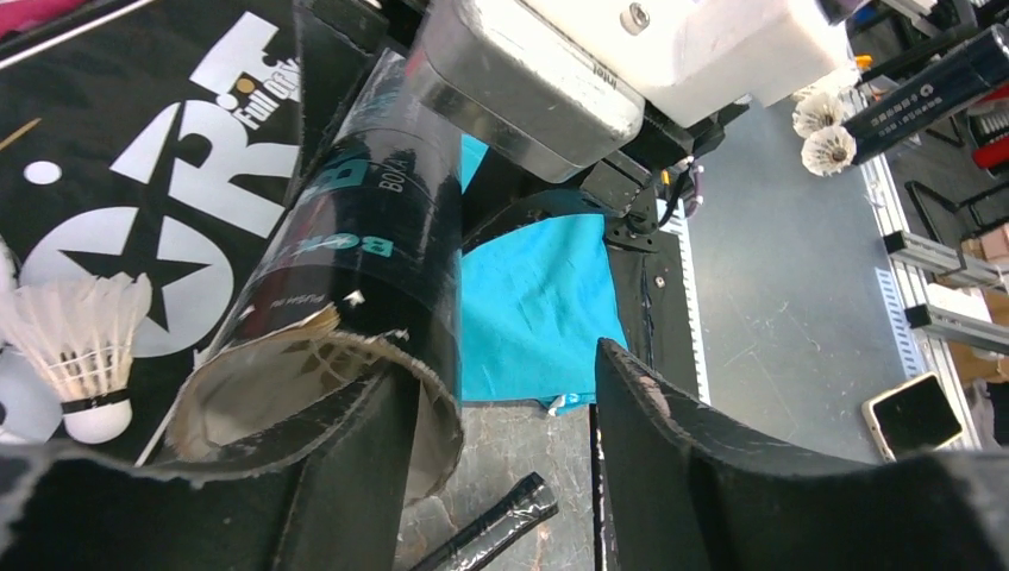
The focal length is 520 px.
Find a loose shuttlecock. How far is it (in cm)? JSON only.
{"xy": [70, 346], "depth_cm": 24.6}
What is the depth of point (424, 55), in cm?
9.1
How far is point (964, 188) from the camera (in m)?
2.87
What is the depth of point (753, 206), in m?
0.62
